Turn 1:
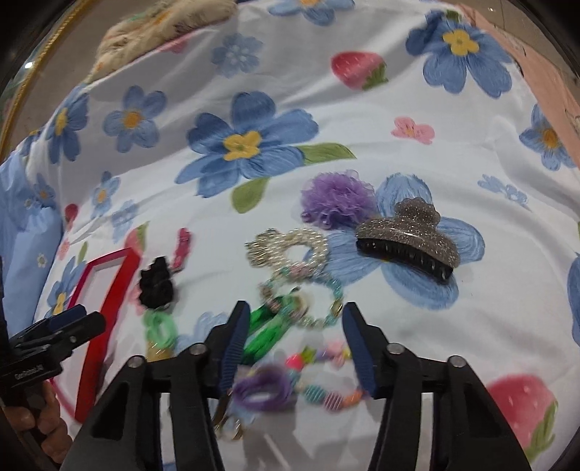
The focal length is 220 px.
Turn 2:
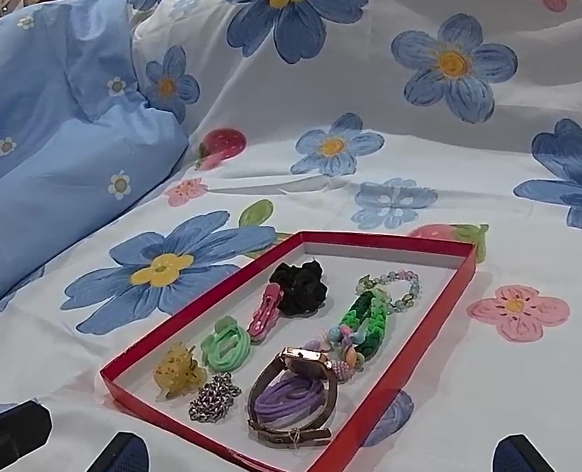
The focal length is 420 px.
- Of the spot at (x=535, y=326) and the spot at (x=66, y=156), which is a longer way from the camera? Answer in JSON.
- {"result": "spot at (x=66, y=156)"}
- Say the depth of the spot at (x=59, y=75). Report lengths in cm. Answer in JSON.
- {"result_cm": 80.3}
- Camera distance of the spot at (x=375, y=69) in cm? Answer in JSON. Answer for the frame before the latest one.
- {"result_cm": 31.3}
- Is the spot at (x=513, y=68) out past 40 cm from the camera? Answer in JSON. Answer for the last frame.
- {"result": true}
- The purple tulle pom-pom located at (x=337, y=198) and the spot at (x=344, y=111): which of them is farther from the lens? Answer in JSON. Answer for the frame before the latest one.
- {"result": "spot at (x=344, y=111)"}
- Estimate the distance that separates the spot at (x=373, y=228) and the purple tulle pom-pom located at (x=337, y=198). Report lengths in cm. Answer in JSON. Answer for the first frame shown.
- {"result_cm": 5.6}
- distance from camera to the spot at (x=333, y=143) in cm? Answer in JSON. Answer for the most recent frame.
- {"result_cm": 65.2}
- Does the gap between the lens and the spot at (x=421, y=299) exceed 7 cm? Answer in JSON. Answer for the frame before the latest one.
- {"result": true}
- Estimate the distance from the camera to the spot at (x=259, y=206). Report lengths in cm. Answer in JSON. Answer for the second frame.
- {"result_cm": 61.5}
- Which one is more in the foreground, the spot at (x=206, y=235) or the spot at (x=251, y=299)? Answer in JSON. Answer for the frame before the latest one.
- {"result": "spot at (x=251, y=299)"}
